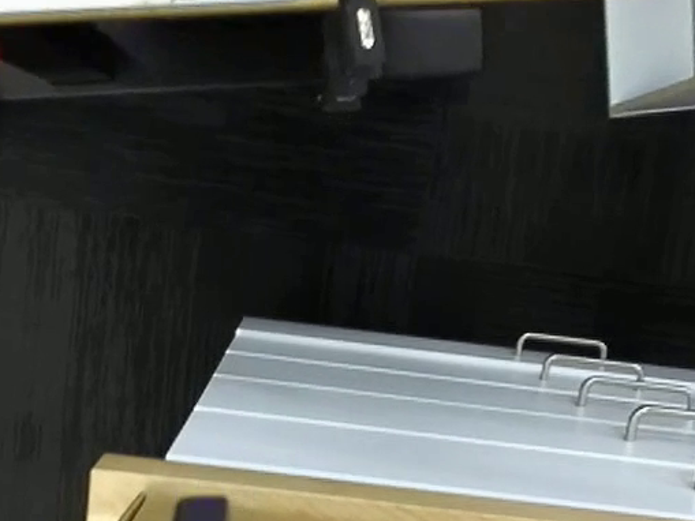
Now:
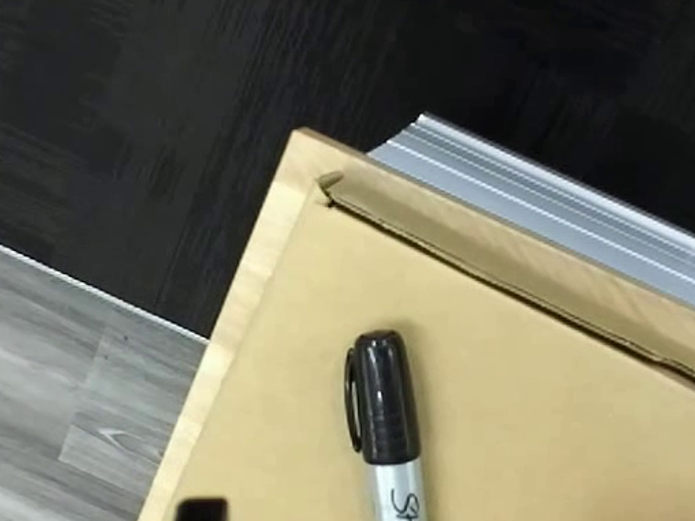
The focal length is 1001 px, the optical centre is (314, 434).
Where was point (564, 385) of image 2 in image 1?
out of view
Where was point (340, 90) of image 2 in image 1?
[164, 314]
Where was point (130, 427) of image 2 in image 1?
out of view
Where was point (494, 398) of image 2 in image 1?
out of view
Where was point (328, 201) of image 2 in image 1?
out of view
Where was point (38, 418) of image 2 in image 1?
out of view
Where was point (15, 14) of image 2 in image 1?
out of view
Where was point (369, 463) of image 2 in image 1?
out of view
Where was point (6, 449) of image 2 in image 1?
out of view
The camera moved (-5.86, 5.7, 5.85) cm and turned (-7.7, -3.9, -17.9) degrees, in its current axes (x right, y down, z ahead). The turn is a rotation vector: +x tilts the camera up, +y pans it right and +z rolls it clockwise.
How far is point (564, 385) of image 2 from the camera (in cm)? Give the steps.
Same point in image 1: out of view, so can't triangulate
Depth ~ 38.9 cm
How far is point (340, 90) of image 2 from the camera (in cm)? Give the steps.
Same point in image 1: (164, 314)
Lens distortion: small
Corrected for the turn = (164, 314) rotated by (7.7, 3.9, 17.9) degrees = (295, 147)
Shift in y = 147 - 90 = 57 px
Pixels from centre = 147 - 434 = -287 px
Depth = (focal length * move down - pixels from centre * move ahead) / shift = (1001 * 5.7 - (-287) * 5.85) / 57 = (5705.7 - (-1678.95)) / 57 = 7384.65 / 57 = 129.6 cm
